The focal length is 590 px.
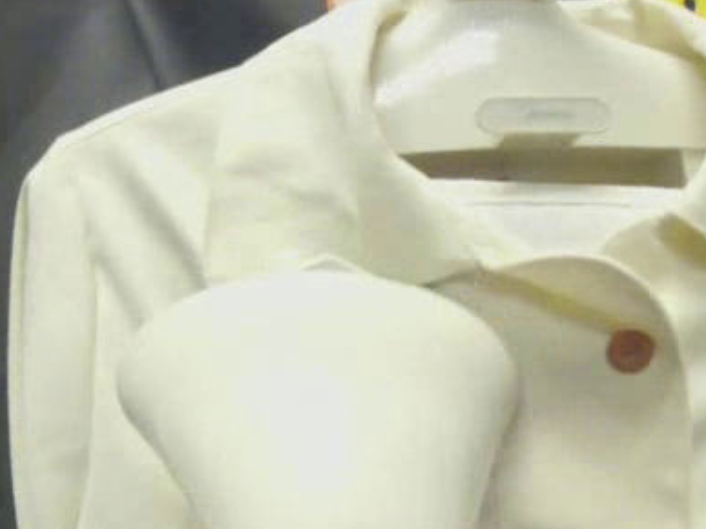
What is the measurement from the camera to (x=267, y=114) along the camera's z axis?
19.2 cm

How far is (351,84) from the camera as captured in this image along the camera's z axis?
0.183m

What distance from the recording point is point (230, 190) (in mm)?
185

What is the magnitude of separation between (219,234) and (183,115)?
2.70 inches

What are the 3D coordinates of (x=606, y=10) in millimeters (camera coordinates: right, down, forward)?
(109, -139, 224)

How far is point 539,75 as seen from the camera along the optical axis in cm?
19.7

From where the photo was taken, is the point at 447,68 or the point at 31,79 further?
the point at 31,79

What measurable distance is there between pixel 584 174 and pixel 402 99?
7.1cm

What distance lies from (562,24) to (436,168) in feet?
0.290

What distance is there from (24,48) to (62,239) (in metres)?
0.373

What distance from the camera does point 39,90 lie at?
0.449 metres

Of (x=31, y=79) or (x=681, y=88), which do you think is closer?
(x=681, y=88)

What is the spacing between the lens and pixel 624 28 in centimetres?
22.1

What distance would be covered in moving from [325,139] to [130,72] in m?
0.470

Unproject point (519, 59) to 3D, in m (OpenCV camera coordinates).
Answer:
(0.059, -0.089, 0.199)

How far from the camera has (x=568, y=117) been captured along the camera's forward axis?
192mm

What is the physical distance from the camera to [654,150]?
0.190 m

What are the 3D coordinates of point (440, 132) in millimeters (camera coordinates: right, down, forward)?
(29, -53, 195)

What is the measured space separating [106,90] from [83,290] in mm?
406

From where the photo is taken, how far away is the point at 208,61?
0.587m
